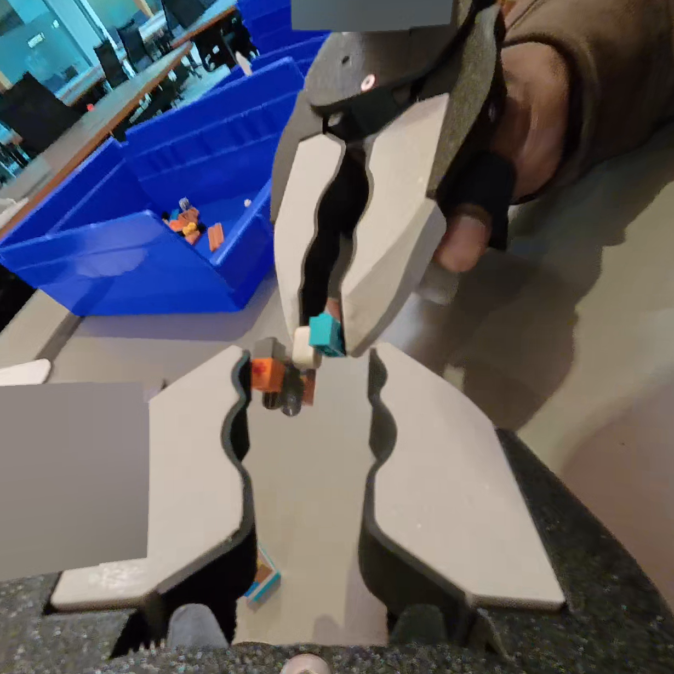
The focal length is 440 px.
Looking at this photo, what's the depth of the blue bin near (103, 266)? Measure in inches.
14.5
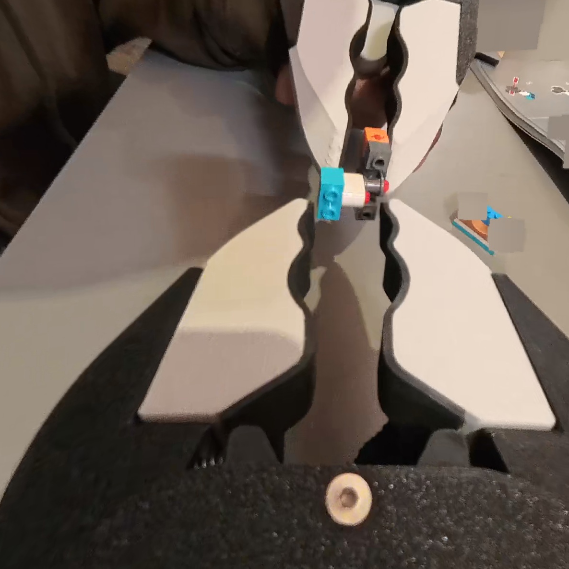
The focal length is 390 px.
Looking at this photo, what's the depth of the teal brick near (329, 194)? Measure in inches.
5.0
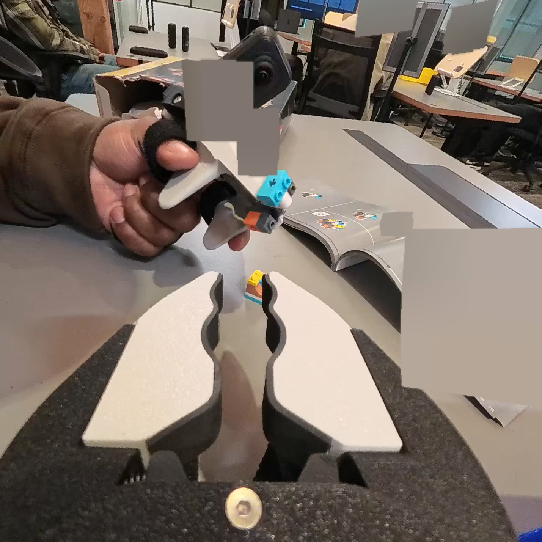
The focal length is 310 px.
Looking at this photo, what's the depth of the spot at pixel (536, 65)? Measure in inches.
154.3
